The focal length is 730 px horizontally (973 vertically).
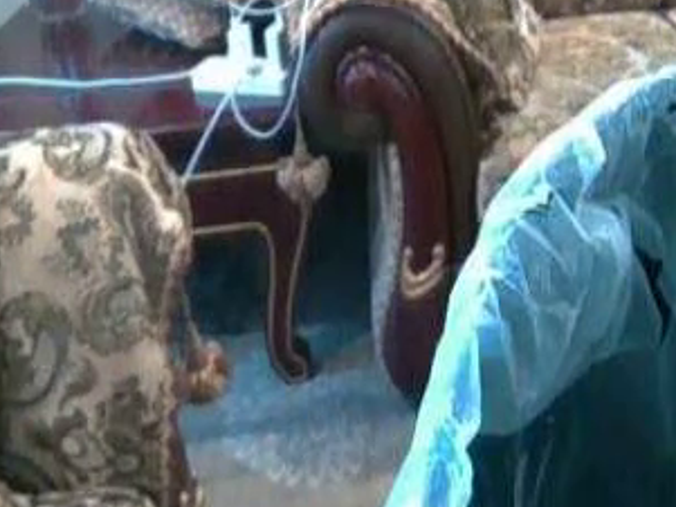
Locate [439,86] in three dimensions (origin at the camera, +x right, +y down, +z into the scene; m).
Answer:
(0.176, -0.216, 1.282)

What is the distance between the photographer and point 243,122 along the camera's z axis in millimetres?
1355

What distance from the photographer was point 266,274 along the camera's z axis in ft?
5.101

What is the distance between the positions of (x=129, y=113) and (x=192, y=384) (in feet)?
1.719

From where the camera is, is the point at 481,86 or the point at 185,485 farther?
the point at 481,86

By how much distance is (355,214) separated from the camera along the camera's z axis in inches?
59.01

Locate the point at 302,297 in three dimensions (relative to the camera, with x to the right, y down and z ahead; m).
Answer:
(-0.077, 0.072, 1.580)

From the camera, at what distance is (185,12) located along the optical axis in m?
1.614

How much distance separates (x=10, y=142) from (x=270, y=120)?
0.538m

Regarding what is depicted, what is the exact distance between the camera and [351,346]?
5.523 ft

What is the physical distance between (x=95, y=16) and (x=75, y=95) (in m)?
0.392

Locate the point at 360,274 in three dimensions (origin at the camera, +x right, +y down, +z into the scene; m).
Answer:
(0.049, 0.036, 1.590)

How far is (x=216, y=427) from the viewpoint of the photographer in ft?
5.166

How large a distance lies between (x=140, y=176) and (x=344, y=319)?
814 millimetres

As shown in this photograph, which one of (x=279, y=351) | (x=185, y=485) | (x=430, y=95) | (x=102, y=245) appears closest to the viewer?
(x=102, y=245)

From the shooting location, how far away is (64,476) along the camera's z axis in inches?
33.37

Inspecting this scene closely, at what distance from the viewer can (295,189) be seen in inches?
53.17

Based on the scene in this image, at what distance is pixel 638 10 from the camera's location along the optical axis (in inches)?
68.51

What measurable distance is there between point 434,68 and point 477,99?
13.3 centimetres

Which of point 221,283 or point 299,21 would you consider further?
point 221,283

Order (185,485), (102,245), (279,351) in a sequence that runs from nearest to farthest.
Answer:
(102,245)
(185,485)
(279,351)

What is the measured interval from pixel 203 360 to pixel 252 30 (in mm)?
554

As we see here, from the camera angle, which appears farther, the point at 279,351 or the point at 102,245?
the point at 279,351
